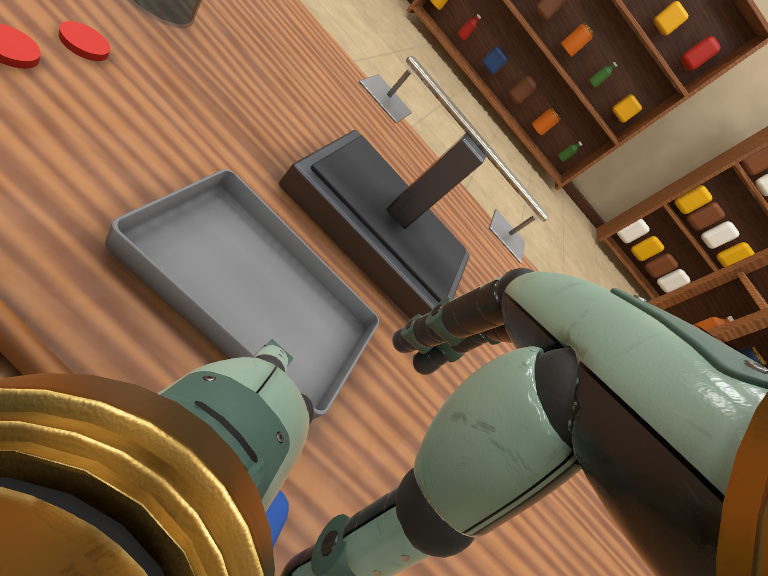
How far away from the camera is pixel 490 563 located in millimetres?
413

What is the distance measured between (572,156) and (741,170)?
1.591m

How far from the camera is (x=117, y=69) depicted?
16.25 inches

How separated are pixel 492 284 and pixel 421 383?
37.1 cm

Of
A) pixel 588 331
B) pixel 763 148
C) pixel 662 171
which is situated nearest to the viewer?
pixel 588 331

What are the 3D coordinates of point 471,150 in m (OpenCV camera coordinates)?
(0.096, -0.151, 0.449)

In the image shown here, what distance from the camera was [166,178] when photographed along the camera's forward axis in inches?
15.21

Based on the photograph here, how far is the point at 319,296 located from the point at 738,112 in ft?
19.321

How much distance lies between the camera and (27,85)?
341mm

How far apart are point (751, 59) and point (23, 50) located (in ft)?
19.551

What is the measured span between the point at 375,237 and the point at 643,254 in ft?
17.526

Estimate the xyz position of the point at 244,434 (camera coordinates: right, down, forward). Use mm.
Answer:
(-34, 36, 100)

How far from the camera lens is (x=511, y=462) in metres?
0.072

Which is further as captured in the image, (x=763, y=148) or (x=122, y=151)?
(x=763, y=148)

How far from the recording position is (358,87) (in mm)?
775

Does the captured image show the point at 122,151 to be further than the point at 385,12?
No

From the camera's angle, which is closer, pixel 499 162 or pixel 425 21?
pixel 499 162

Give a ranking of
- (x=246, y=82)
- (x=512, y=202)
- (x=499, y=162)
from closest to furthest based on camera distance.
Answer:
(x=499, y=162) → (x=246, y=82) → (x=512, y=202)

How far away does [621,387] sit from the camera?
0.061m

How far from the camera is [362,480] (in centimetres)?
36.4

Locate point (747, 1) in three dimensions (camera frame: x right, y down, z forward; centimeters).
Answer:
(309.4, -243.9, 348.0)

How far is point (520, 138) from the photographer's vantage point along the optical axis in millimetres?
4647

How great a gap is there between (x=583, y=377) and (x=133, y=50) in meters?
0.551
